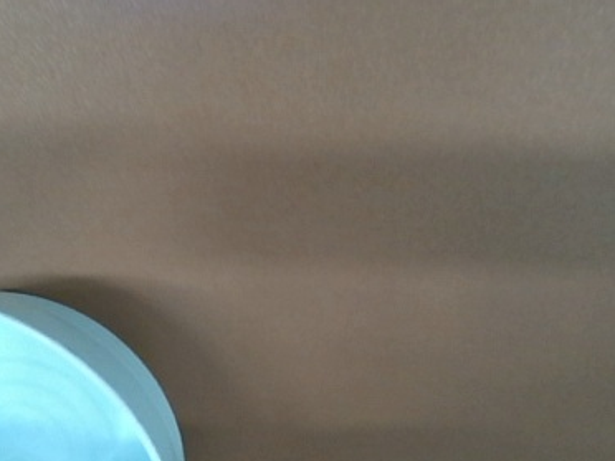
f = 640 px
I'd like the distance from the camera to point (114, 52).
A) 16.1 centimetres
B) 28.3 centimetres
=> A
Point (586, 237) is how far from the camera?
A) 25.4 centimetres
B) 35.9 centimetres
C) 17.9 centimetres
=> C
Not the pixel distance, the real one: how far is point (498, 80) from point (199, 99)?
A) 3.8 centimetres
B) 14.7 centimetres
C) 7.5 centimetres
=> C
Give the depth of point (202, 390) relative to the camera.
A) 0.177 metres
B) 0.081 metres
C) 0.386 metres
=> A
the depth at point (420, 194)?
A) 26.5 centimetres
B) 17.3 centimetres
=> B
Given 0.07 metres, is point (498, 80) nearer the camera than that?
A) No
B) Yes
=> A
